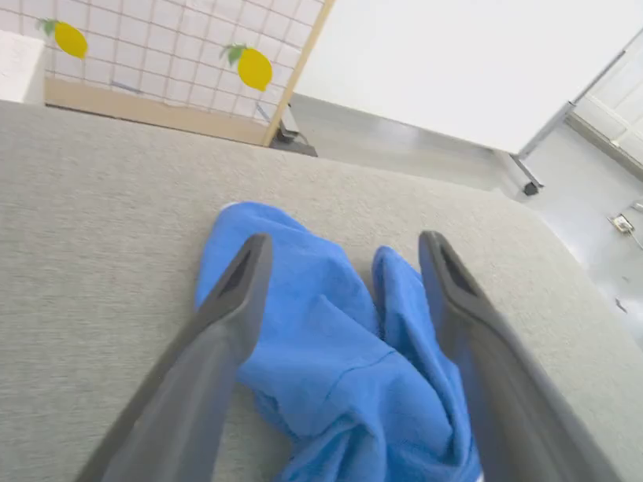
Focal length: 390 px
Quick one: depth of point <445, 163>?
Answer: about 1.428 meters
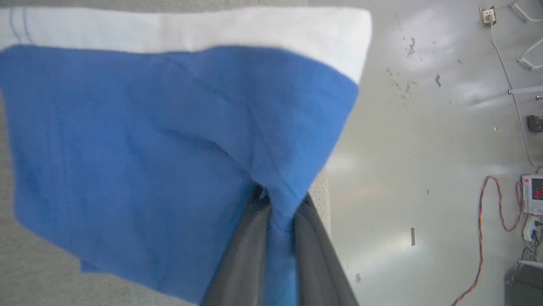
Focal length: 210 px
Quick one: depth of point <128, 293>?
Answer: about 0.126 meters
